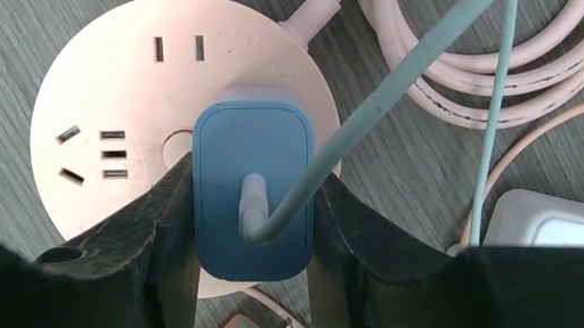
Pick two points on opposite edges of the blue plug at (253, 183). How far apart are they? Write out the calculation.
Physical size ~ 4.1 cm
Edge pixels: (253, 100), (253, 280)
Size in the image = 280 - 100 = 180 px
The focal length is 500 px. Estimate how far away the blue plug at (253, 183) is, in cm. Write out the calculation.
Distance = focal length * physical size / size in the image = 500 * 4.1 / 180 = 11.4 cm
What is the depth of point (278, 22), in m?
0.17
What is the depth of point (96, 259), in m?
0.07
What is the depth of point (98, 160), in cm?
15.8
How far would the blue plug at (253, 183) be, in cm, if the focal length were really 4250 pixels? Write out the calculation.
Distance = focal length * physical size / size in the image = 4250 * 4.1 / 180 = 96.8 cm
